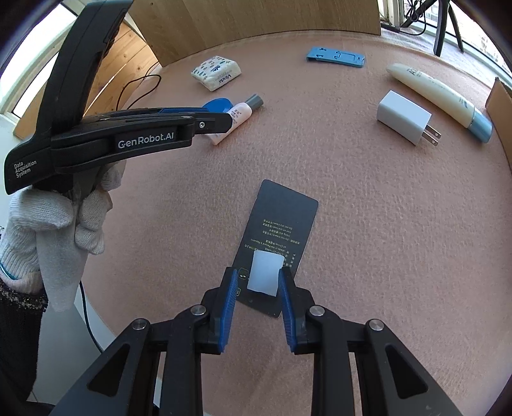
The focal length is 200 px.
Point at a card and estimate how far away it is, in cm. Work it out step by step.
Pixel: (281, 217)
Opposite edges: (242, 237), (300, 259)
Span in pixels = √((300 − 242)² + (259 − 237)²) = 62 px
Physical span ≈ 4.9 cm
Distance from the camera = focal length × physical span / span in pixels = 200 × 4.9 / 62 = 15.8 cm
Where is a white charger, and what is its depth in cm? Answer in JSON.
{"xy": [399, 113], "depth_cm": 11.5}
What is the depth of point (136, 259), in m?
0.198
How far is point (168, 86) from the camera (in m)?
0.310
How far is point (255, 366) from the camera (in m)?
0.124
